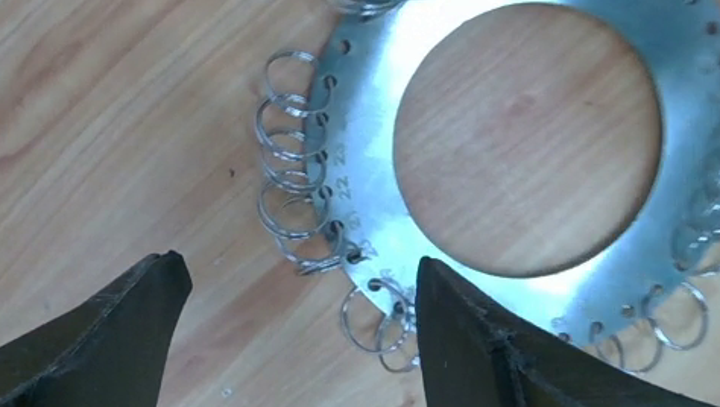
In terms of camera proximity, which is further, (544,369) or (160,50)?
(160,50)

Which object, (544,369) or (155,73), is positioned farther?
(155,73)

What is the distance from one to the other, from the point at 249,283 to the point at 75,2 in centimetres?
10.2

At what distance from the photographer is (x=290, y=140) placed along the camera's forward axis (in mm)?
204

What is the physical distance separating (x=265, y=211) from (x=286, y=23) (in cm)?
5.9

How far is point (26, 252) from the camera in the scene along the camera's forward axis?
0.199 m

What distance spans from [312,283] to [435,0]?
96 mm

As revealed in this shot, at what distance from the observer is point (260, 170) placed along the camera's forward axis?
204 mm

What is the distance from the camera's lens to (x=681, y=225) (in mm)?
222

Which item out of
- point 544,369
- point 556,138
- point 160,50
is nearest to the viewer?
point 544,369

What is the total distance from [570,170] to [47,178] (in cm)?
16.6

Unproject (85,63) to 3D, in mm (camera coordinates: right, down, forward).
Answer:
(-84, -43, 192)

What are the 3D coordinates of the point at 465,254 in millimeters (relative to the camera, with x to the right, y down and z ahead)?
(34, 16, 218)

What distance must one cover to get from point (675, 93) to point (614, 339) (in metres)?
0.083

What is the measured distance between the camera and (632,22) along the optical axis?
0.209 m

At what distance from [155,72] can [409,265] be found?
0.327 feet

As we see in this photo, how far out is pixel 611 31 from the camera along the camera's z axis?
211 millimetres

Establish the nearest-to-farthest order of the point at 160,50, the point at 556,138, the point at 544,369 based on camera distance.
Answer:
1. the point at 544,369
2. the point at 160,50
3. the point at 556,138

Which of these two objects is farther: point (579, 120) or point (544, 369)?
point (579, 120)

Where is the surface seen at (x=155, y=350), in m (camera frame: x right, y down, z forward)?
(-0.040, 0.029, 0.126)

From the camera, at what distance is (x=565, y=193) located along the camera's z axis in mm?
218

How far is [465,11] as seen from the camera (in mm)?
202

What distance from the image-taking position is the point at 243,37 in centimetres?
19.7
